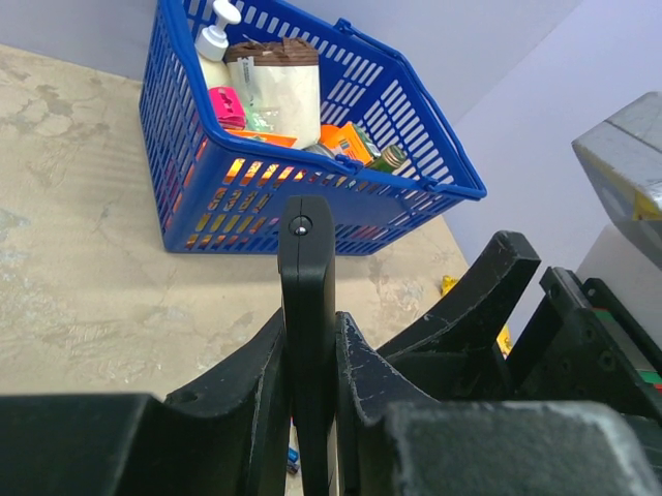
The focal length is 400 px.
**Question:** what is distance of point x=82, y=375 to the camera
Measure in cm.
**Answer:** roughly 33.7 cm

**Question:** Find the real distance, not the image one, between point x=407, y=256 and point x=107, y=190. Measure in cm.
**Answer:** roughly 47.7 cm

**Question:** How far away does point x=407, y=256 sit from the point where this was shot? Measure in cm.
**Answer:** roughly 72.1 cm

**Question:** Compute the depth of point x=584, y=337 in camera coordinates. Measure in cm.
**Answer:** roughly 12.8 cm

**Question:** Depth of point x=317, y=231 from the viewer? Measure in cm.
**Answer:** roughly 9.3 cm

**Question:** Need depth of point x=446, y=312 from the camera. Measure in cm.
**Answer:** roughly 16.6 cm

